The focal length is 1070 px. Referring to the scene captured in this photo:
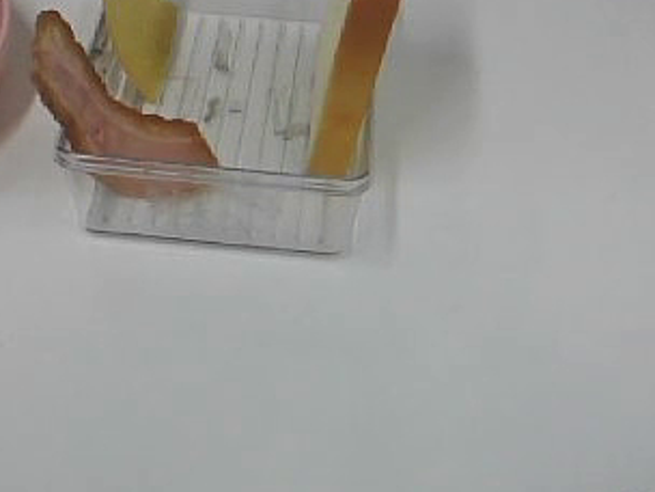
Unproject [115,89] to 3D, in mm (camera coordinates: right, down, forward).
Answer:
(-102, -75, 515)

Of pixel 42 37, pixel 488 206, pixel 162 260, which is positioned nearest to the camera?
pixel 42 37

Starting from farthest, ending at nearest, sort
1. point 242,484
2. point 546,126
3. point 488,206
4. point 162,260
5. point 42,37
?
point 546,126, point 488,206, point 162,260, point 42,37, point 242,484

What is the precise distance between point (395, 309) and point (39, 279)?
15.3cm

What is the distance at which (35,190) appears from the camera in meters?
0.493

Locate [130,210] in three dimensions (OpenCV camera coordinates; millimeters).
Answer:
(-86, -16, 467)

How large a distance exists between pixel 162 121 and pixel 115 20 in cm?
5.8

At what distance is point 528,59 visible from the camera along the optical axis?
23.14 inches

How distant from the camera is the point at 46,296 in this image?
451 mm

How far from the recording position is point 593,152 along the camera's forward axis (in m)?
0.540

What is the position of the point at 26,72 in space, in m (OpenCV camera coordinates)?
(-0.154, -0.089, 0.550)

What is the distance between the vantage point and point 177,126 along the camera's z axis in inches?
19.50

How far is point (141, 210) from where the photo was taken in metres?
0.466

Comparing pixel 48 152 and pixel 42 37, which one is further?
pixel 48 152

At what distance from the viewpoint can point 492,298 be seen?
1.541ft

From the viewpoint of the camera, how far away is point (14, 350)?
429 millimetres

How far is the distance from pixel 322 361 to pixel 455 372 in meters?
0.054

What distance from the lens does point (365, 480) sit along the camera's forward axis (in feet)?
1.318

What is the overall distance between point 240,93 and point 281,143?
4.2cm

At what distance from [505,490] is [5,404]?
7.65 inches

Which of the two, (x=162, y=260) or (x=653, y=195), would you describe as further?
(x=653, y=195)

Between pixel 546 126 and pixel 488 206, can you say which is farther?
pixel 546 126
